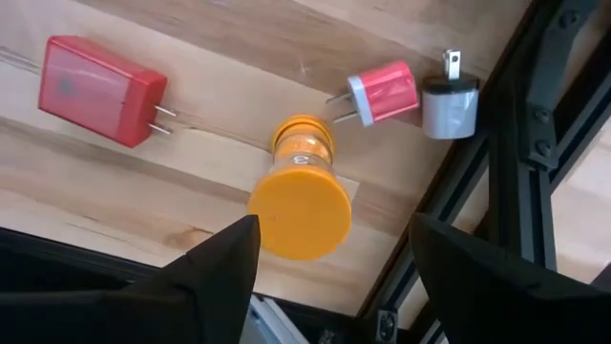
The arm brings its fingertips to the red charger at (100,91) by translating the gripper 131 mm to the left, 37 mm up and 83 mm forward.
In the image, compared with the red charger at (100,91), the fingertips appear lower.
